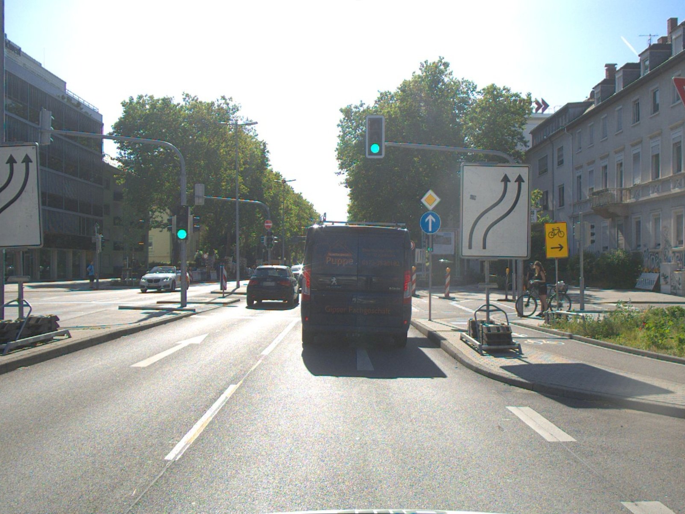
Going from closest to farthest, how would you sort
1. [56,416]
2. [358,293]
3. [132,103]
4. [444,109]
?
1. [56,416]
2. [358,293]
3. [444,109]
4. [132,103]

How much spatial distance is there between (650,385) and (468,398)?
203cm

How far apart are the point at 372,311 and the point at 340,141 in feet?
180

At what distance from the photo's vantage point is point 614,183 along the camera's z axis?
146 feet

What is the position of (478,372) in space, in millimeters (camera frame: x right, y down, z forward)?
(1909, 1550, 9666)

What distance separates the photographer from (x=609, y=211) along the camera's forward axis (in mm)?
42198

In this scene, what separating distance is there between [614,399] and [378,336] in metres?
5.80

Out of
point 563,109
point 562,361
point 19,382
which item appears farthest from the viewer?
point 563,109

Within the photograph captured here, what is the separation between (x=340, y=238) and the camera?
12210mm

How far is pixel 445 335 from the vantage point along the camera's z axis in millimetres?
14065

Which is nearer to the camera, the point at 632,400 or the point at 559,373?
the point at 632,400

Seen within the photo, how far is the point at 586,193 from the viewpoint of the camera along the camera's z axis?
49588 mm

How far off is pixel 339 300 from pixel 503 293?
27.5 m

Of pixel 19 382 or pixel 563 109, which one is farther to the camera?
pixel 563 109

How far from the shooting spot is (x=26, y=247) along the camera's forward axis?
1124 centimetres

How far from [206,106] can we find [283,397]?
69699 mm

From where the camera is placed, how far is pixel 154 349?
11958 millimetres

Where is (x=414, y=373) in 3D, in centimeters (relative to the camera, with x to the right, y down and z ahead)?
(101, 156, 970)

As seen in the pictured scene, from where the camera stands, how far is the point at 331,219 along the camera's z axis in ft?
41.1

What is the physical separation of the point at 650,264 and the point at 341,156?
110 ft

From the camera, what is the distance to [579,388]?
8.02 meters

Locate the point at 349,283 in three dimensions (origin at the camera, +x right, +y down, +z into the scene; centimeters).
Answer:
(12, 45, 1217)

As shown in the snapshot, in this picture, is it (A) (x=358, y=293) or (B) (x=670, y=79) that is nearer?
(B) (x=670, y=79)
